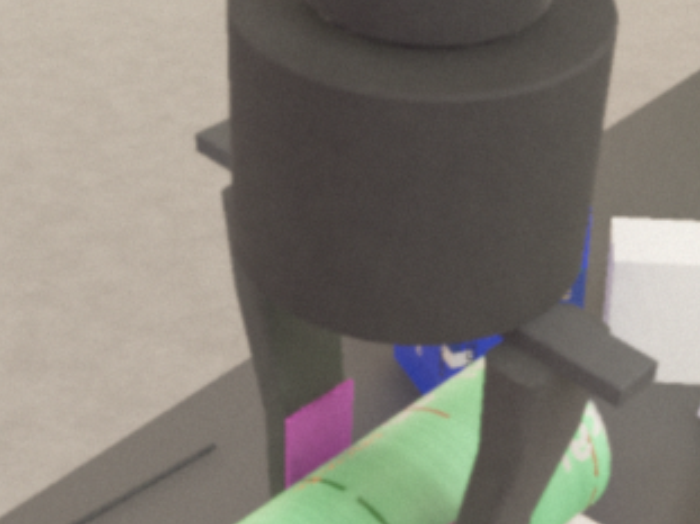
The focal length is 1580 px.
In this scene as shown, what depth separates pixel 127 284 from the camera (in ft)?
8.895

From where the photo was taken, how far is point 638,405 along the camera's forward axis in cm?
76.0

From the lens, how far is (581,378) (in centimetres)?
32.8

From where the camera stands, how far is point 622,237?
0.769m

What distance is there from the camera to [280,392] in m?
0.407

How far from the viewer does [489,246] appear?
0.315 m
